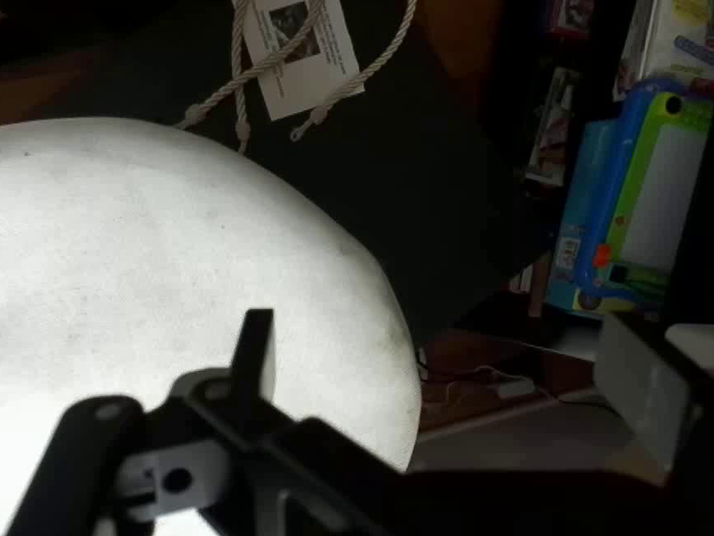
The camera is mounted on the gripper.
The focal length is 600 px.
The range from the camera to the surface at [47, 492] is 3 inches.
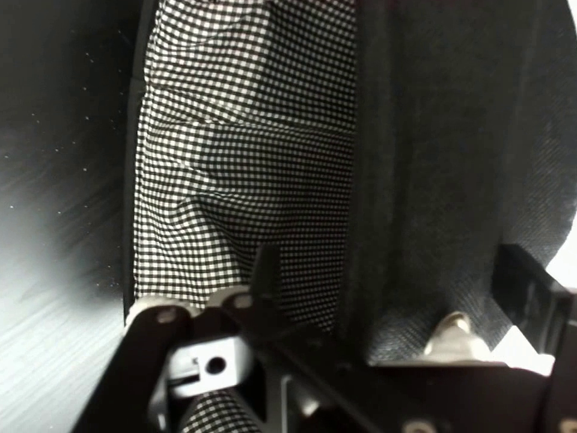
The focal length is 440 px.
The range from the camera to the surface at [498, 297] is 6 inches.
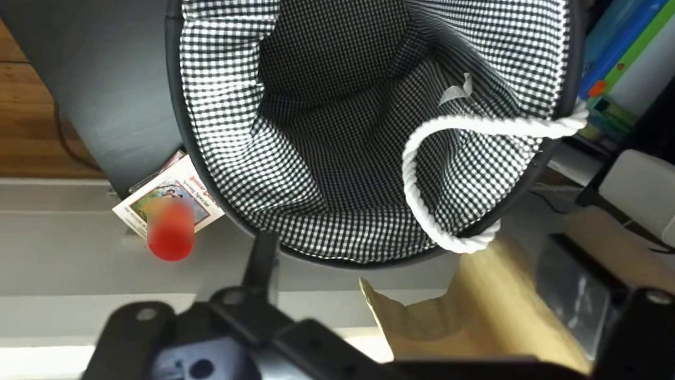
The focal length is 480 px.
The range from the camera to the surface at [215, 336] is 4 inches.
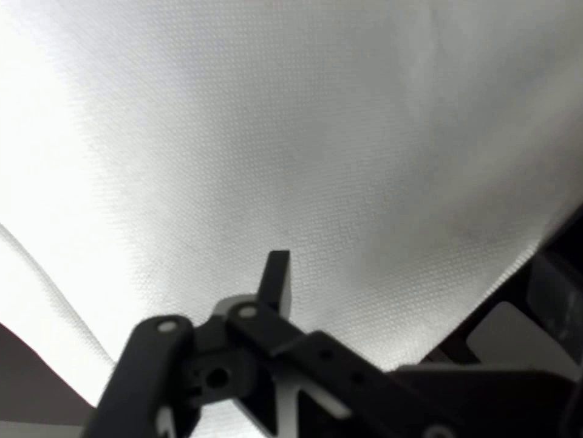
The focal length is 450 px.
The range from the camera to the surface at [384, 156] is 8 inches.
